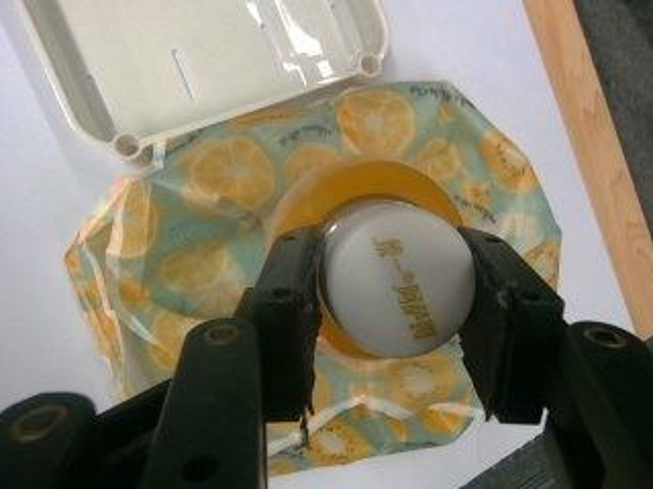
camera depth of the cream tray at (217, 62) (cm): 30.3
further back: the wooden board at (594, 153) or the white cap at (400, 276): wooden board
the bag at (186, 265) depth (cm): 29.0
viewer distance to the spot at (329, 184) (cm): 13.1
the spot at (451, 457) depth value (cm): 35.5
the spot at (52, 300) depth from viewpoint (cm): 28.3
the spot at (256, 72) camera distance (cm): 30.9
